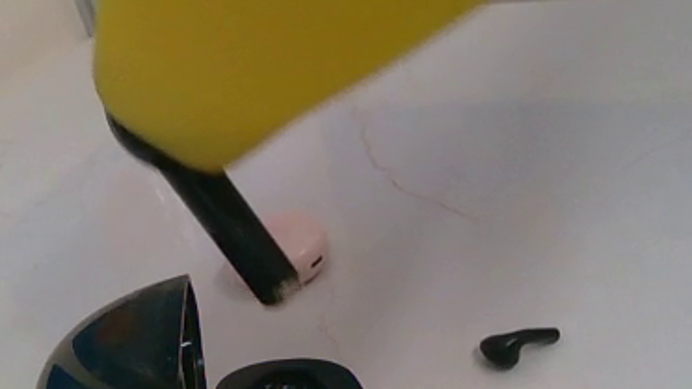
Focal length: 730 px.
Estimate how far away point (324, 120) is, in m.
0.50
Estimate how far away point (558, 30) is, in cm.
54.1
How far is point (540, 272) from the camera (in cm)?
33.1
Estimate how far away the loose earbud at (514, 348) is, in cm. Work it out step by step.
Physical size: about 3.1 cm
Endpoints: (483, 355), (557, 341)
Size in pixels = sqrt((557 - 483)^2 + (355 - 341)^2) = 75 px
Depth = focal length * physical size / size in pixels = 730 * 3.1 / 75 = 30.2 cm
